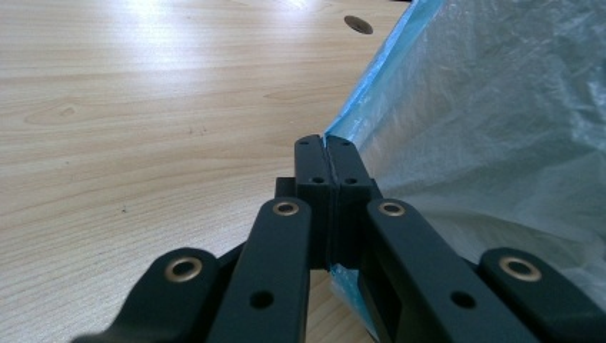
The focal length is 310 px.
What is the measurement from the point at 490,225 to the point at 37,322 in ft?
0.749

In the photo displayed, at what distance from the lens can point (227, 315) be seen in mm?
49

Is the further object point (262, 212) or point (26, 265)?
point (26, 265)

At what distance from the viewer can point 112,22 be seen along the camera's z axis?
11.34 inches

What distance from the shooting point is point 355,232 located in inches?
3.55

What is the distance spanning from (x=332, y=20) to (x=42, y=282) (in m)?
0.439

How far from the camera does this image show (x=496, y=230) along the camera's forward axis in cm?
15.9

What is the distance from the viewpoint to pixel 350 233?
90 millimetres

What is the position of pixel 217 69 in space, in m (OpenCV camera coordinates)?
(-0.082, -0.098, 0.298)

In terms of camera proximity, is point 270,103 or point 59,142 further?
point 270,103

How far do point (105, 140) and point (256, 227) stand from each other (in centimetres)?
19.3

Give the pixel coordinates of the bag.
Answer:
[502,120]

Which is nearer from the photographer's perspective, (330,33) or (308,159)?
(308,159)

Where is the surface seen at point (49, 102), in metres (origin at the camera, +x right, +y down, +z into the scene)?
(-0.179, -0.049, 0.217)

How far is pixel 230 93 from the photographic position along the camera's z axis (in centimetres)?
28.3

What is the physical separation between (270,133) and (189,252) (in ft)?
0.690

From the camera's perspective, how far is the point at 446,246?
64mm

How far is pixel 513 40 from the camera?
149mm
